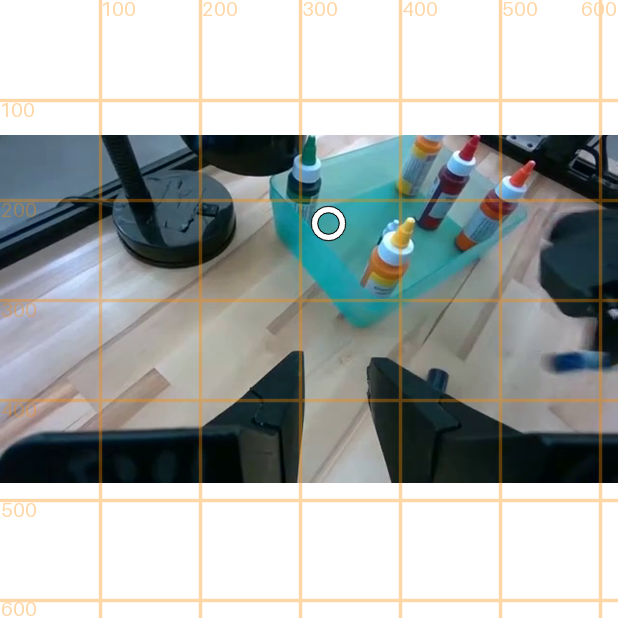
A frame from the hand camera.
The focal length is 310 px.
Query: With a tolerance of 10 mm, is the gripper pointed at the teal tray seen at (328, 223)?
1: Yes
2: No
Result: 2
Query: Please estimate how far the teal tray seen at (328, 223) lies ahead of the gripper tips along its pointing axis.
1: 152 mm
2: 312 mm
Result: 2
